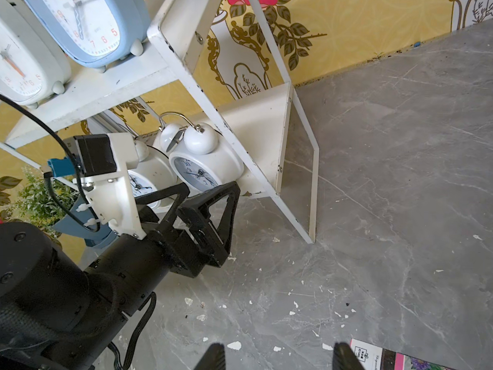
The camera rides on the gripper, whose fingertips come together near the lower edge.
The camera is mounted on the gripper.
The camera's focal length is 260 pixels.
| the round white twin-bell alarm clock at column 207, row 164 along-axis distance ahead of gripper | 22.6 cm |
| required lateral move for the light blue clock at column 92, row 10 | Left |
| the light blue clock at column 92, row 10 along-axis distance ahead of gripper | 20.6 cm |
| the round white twin-bell alarm clock at column 207, row 164 L/R of the jaws | Left |
